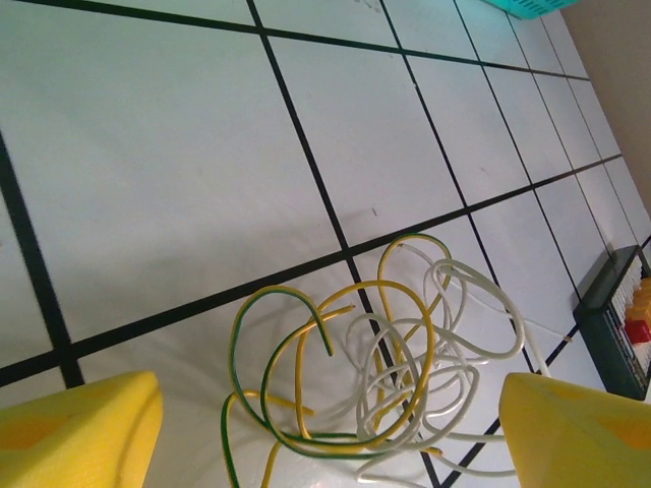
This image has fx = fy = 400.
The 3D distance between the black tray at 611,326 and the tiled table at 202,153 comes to 28 cm.
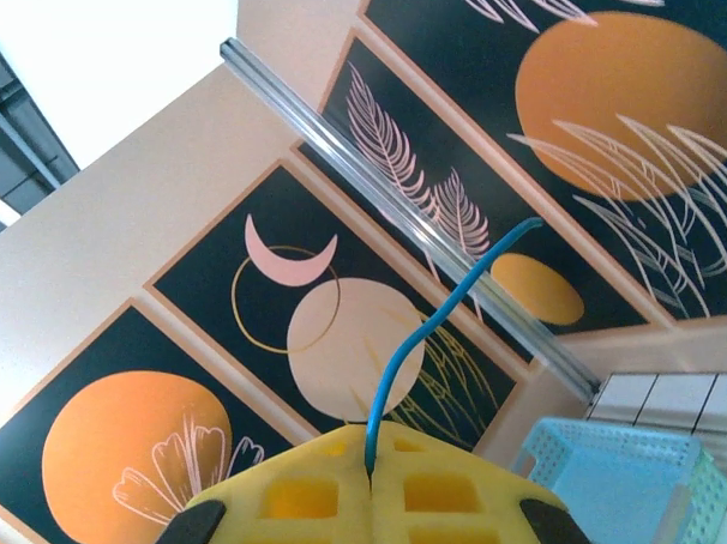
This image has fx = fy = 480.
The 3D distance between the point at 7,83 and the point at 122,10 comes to 166 cm.
